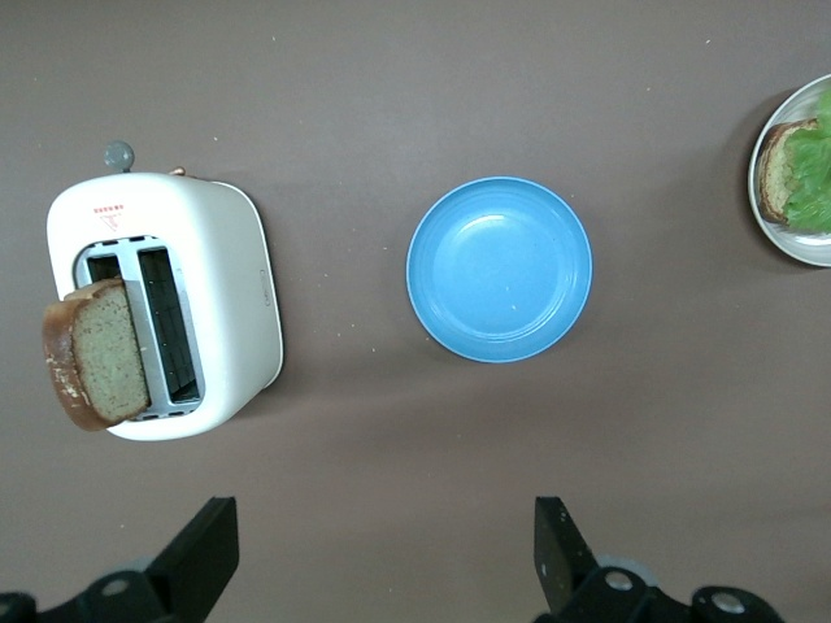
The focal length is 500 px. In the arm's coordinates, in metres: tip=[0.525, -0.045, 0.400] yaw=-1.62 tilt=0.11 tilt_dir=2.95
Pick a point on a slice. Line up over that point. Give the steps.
Slice: pixel (91, 344)
Spot straight below the gripper: (415, 305)
Error right in the image ≈ -0.228 m
Error up in the image ≈ 0.010 m (measured parallel to the ground, though from here the point appears below the landing spot)
Image right, in the arm's axes = (cos(yaw), sin(yaw)) = (cos(-1.62), sin(-1.62)) = (-0.049, -0.999)
Image up, in the arm's axes = (-sin(yaw), cos(yaw)) = (0.999, -0.049)
Move = error right × image right + error up × image up = -0.228 × (-0.049, -0.999) + 0.010 × (0.999, -0.049) = (0.021, 0.227) m
Target = tip + move = (0.525, -0.045) + (0.021, 0.227) = (0.546, 0.182) m
Distance to move = √(0.021² + 0.227²) = 0.228 m
Lined up before moving (within 0.02 m)? 0.228 ≥ 0.02, so no
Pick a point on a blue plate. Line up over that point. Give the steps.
Blue plate: pixel (500, 252)
Spot straight below the gripper: (415, 305)
Error right in the image ≈ 0.093 m
Error up in the image ≈ 0.054 m
Image right, in the arm's axes = (cos(yaw), sin(yaw)) = (cos(-1.62), sin(-1.62)) = (-0.049, -0.999)
Image up, in the arm's axes = (-sin(yaw), cos(yaw)) = (0.999, -0.049)
Move = error right × image right + error up × image up = 0.093 × (-0.049, -0.999) + 0.054 × (0.999, -0.049) = (0.049, -0.096) m
Target = tip + move = (0.525, -0.045) + (0.049, -0.096) = (0.574, -0.141) m
Distance to move = √(0.049² + (-0.096)²) = 0.108 m
Lined up before moving (within 0.02 m)? 0.108 ≥ 0.02, so no
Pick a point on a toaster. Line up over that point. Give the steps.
Toaster: pixel (183, 239)
Spot straight below the gripper: (415, 305)
Error right in the image ≈ -0.179 m
Error up in the image ≈ 0.081 m
Image right, in the arm's axes = (cos(yaw), sin(yaw)) = (cos(-1.62), sin(-1.62)) = (-0.049, -0.999)
Image up, in the arm's axes = (-sin(yaw), cos(yaw)) = (0.999, -0.049)
Move = error right × image right + error up × image up = -0.179 × (-0.049, -0.999) + 0.081 × (0.999, -0.049) = (0.090, 0.175) m
Target = tip + move = (0.525, -0.045) + (0.090, 0.175) = (0.615, 0.130) m
Distance to move = √(0.090² + 0.175²) = 0.197 m
Lined up before moving (within 0.02 m)? 0.197 ≥ 0.02, so no
